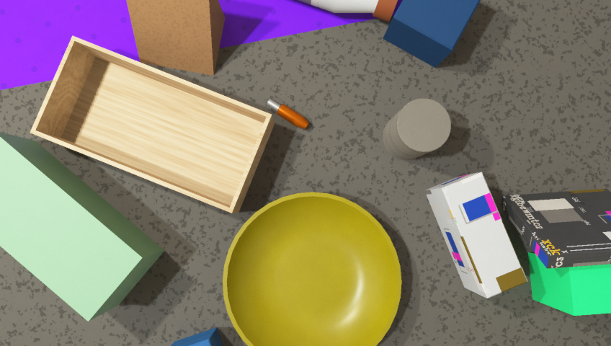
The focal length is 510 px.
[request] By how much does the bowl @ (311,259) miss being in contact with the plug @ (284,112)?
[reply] 2.1 inches
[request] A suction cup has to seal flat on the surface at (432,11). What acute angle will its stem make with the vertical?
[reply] 0 deg
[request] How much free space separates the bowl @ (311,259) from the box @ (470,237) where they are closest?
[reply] 1.6 inches
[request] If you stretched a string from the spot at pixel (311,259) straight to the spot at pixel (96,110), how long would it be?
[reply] 7.9 inches
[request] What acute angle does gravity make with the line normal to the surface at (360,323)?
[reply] 39 deg
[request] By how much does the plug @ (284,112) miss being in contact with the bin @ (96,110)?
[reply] 0.3 inches
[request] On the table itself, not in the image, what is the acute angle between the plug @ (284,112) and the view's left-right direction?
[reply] 32 deg
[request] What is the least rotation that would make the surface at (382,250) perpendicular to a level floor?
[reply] 39 deg
